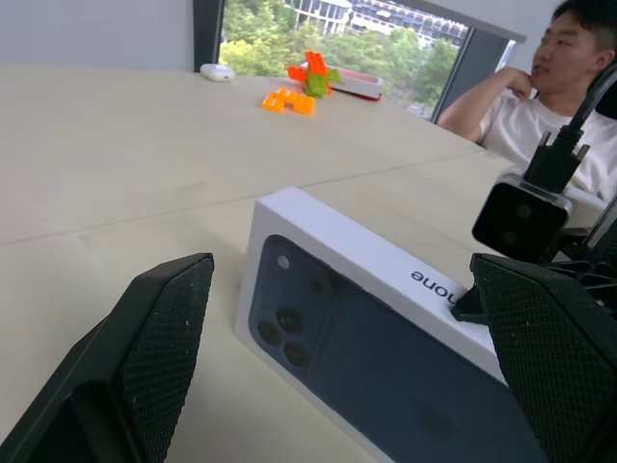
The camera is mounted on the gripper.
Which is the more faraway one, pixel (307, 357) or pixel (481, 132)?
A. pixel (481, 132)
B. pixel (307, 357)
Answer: A.
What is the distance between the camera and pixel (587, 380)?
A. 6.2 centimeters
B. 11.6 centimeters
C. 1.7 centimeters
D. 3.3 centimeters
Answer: A.
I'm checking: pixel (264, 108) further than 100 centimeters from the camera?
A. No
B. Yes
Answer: A.
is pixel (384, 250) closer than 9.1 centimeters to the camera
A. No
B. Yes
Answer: A.
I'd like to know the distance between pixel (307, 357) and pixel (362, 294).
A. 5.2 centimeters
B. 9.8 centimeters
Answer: A.
